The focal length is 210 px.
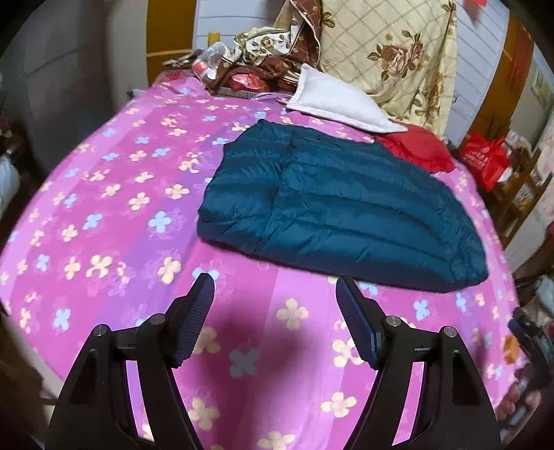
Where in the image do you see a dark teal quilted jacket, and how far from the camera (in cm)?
(339, 211), 27.2 cm

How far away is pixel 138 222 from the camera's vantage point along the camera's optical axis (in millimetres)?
296

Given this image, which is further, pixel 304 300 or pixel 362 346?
pixel 304 300

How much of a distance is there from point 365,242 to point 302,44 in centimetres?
92.5

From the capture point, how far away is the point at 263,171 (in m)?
0.290

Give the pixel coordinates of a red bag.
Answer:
[485, 159]

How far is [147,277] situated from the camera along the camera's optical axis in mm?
247

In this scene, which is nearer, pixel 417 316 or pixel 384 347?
pixel 384 347

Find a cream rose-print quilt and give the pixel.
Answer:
(391, 52)

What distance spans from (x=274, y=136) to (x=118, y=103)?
5.307 feet

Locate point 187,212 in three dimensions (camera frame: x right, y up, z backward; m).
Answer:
(-0.138, 0.023, -0.324)

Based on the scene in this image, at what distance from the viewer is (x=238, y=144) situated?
0.309 m

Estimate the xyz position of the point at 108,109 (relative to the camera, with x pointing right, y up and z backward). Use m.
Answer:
(-1.220, 0.868, -1.039)

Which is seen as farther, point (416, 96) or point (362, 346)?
point (416, 96)

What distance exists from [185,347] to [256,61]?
97.9 cm

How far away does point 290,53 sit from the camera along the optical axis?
27.84 inches

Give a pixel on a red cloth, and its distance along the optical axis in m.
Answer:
[422,148], 0.577 m

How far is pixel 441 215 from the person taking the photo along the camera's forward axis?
331 mm

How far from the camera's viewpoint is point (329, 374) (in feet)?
0.687

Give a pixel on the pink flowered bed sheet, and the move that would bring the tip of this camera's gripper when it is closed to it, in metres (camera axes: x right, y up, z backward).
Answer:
(114, 215), offset (-0.275, 0.055, -0.164)

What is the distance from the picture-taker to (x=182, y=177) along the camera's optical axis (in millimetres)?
371

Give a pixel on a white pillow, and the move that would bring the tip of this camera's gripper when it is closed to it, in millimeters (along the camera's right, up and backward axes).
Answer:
[339,103], offset (226, 456, -491)

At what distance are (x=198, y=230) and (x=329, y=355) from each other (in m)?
0.233
